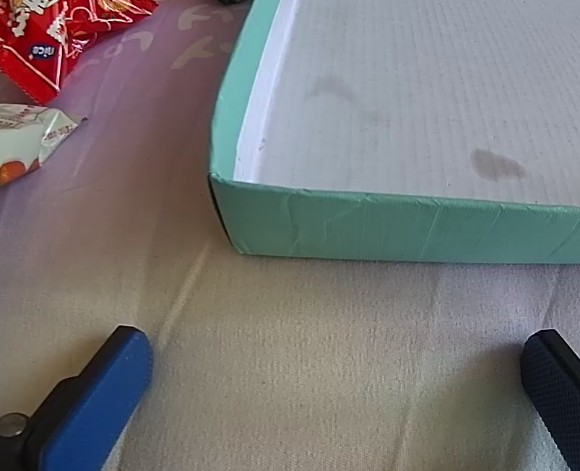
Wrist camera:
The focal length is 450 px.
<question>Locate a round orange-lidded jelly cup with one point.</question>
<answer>Not in frame</answer>
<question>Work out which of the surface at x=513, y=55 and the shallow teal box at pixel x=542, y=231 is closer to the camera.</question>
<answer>shallow teal box at pixel x=542, y=231</answer>
